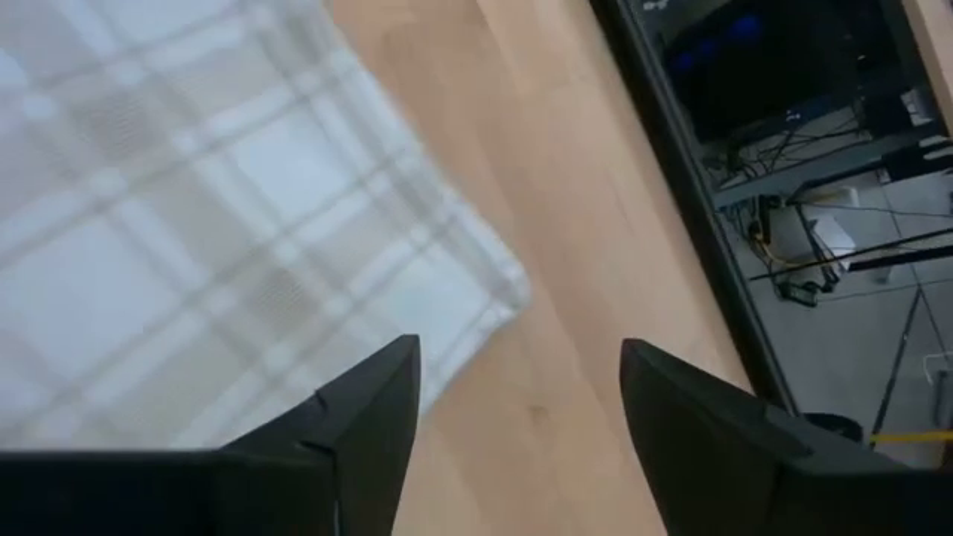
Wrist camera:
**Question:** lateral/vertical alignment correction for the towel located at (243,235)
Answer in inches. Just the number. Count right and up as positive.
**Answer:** -3.7, 0.3

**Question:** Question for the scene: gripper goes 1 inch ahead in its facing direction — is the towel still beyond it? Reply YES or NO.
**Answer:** YES

